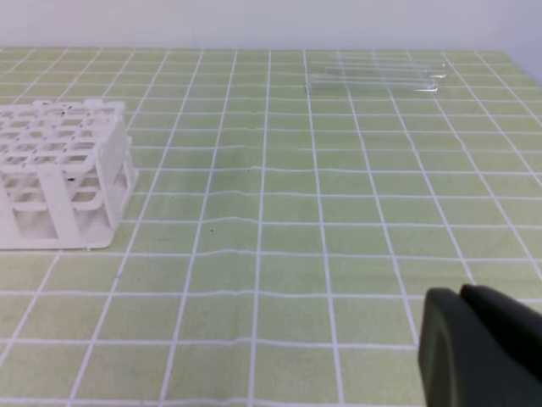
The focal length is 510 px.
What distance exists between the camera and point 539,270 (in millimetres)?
357

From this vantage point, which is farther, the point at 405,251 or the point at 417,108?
the point at 417,108

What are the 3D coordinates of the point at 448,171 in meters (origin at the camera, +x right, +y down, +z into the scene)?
(0.169, -0.041, 0.468)

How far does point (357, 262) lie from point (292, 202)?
0.287 ft

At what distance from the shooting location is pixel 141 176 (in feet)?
1.505

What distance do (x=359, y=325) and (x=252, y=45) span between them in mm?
555

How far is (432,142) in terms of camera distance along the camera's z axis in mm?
512

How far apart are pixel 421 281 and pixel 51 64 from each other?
580 mm

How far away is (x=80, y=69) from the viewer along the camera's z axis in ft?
2.239

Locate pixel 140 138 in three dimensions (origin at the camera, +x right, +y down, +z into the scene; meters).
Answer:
(-0.122, -0.079, 0.519)

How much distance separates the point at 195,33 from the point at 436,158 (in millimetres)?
432

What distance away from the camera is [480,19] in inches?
28.94

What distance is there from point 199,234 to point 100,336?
11.1 centimetres

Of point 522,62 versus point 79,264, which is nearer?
point 79,264

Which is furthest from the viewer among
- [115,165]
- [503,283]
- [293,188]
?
[293,188]

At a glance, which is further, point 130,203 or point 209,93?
point 209,93

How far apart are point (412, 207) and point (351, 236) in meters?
0.067

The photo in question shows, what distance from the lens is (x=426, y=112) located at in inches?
22.56

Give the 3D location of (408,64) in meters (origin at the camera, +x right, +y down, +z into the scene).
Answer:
(0.199, -0.208, 0.702)

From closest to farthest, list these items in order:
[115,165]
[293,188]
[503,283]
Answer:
1. [503,283]
2. [115,165]
3. [293,188]

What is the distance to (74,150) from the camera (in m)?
0.363

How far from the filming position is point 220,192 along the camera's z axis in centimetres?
43.7

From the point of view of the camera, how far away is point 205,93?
0.617m
